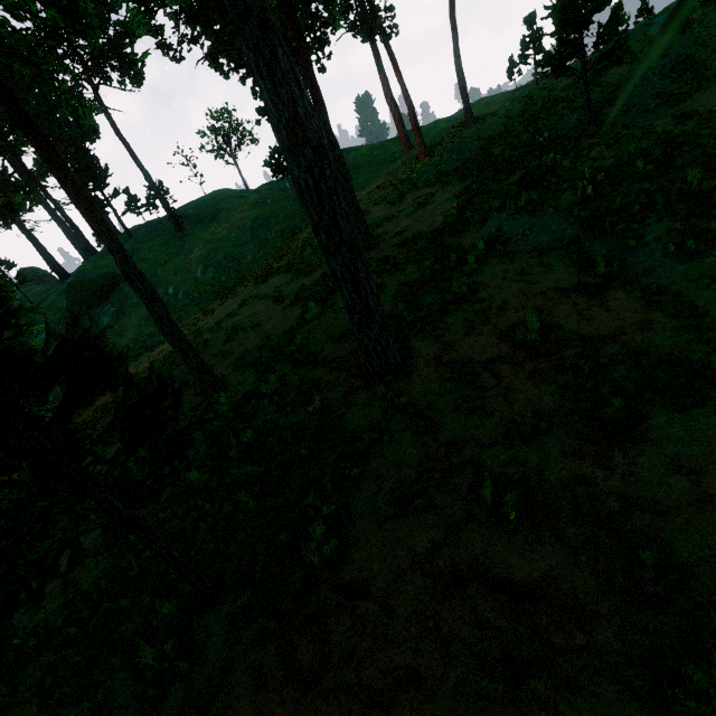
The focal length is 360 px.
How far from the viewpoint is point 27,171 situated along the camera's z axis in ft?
163

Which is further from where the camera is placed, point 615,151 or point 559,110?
point 559,110

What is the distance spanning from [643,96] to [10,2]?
21539 millimetres

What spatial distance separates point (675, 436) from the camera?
4.35 m

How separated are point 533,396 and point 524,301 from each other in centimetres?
329

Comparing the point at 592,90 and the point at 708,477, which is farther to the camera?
the point at 592,90

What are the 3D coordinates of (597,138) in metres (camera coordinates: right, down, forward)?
(9.54, -8.74, 14.23)

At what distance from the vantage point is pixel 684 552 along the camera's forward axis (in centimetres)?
344

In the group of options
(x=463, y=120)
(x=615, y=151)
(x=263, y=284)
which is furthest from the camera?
(x=463, y=120)

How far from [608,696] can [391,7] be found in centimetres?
3598

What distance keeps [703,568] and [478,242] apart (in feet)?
33.3

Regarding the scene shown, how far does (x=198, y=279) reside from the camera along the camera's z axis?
36.6 metres

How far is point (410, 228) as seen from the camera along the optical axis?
18.8 m

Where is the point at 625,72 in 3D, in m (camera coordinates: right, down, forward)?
(13.04, -13.91, 17.42)

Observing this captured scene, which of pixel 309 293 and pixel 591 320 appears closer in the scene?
pixel 591 320

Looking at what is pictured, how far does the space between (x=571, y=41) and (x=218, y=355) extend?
62.8 feet

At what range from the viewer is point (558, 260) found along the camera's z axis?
30.8ft

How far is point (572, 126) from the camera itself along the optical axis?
56.0 feet

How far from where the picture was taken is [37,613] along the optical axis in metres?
7.44

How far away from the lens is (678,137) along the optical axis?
1031cm

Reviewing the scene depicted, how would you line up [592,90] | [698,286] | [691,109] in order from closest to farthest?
[698,286] < [691,109] < [592,90]

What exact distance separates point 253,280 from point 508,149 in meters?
19.2

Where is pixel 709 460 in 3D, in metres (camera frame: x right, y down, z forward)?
(3.85, 1.12, 3.91)
